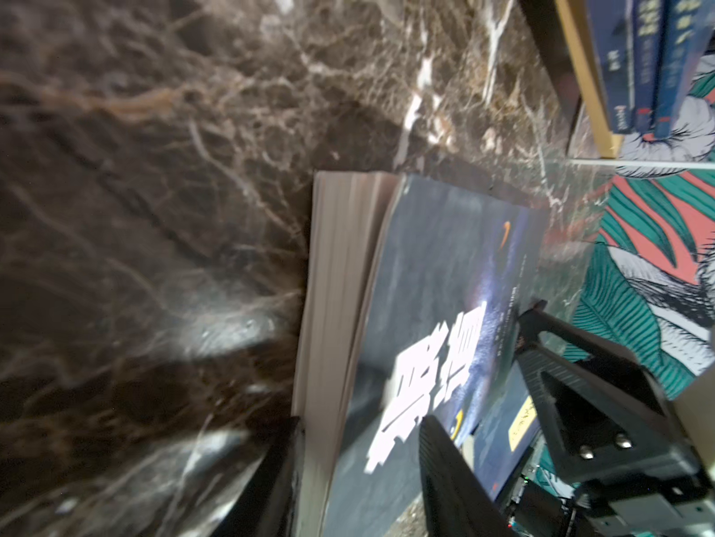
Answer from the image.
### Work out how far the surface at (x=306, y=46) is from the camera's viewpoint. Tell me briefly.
Depth: 7.3 centimetres.

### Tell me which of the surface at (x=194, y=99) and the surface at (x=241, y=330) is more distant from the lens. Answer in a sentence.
The surface at (x=241, y=330) is further.

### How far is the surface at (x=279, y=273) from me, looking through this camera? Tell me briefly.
Roughly 8.3 centimetres.

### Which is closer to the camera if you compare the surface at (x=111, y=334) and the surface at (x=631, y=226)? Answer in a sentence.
The surface at (x=111, y=334) is the nearer one.

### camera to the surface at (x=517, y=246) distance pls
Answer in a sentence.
The camera is 17.9 centimetres from the surface at (x=517, y=246).

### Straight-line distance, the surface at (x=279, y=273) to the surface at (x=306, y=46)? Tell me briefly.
Close to 5.4 centimetres.

